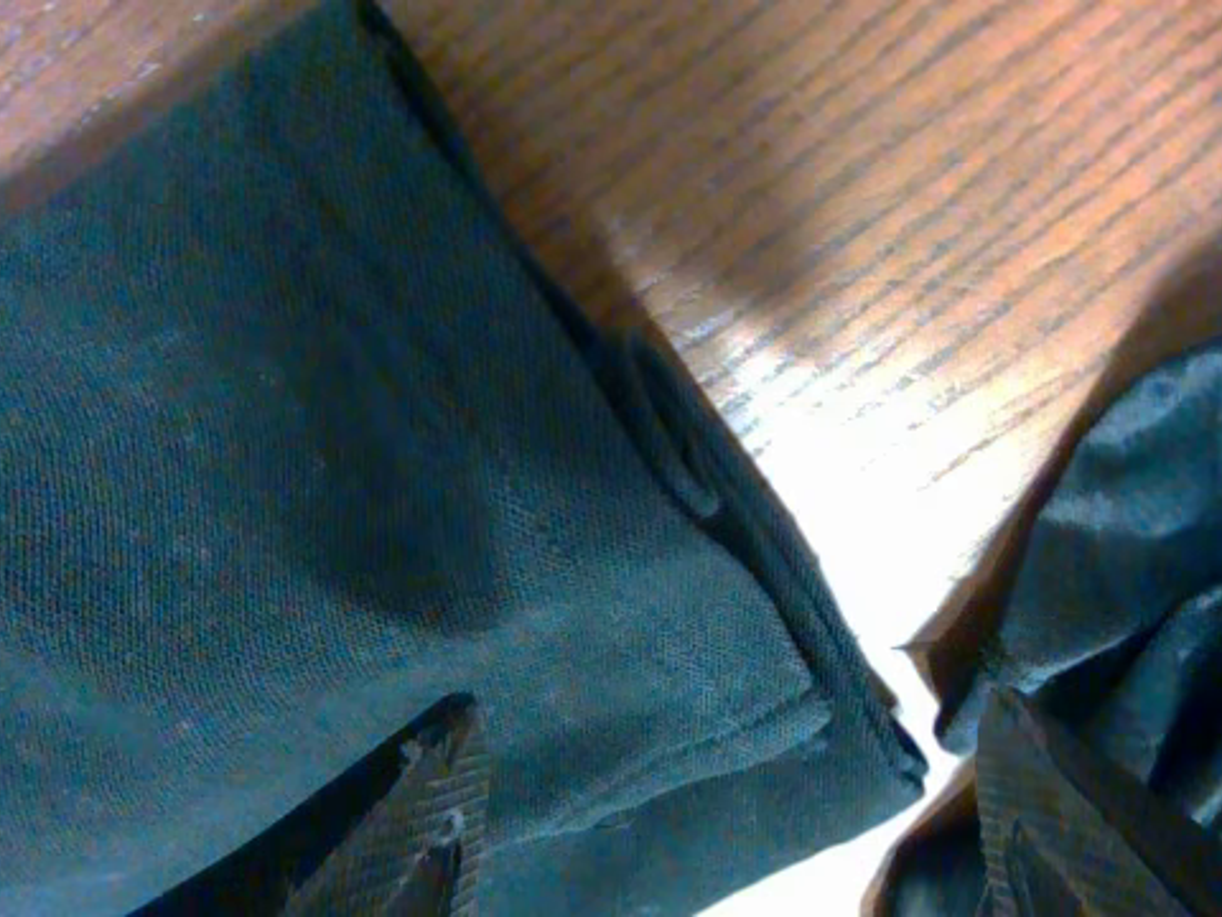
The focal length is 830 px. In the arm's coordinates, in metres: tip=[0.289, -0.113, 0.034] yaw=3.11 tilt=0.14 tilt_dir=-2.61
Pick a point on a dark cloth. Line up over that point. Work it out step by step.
Dark cloth: pixel (329, 495)
Spot straight below the gripper: (696, 594)
Gap right in the picture ≈ -0.054 m
Gap up in the picture ≈ 0.018 m
Picture right, in the arm's axes = (cos(yaw), sin(yaw)) = (cos(3.11), sin(3.11)) = (-1.000, 0.032)
Picture up, in the arm's axes = (-sin(yaw), cos(yaw)) = (-0.032, -1.000)
Move = gap right × picture right + gap up × picture up = -0.054 × (-1.000, 0.032) + 0.018 × (-0.032, -1.000) = (0.053, -0.020) m
Target = tip + move = (0.289, -0.113) + (0.053, -0.020) = (0.342, -0.133) m
Distance to move = √(0.053² + (-0.020)²) = 0.057 m
Lined up to begin with (within 0.02 m)? 0.057 ≥ 0.02, so no
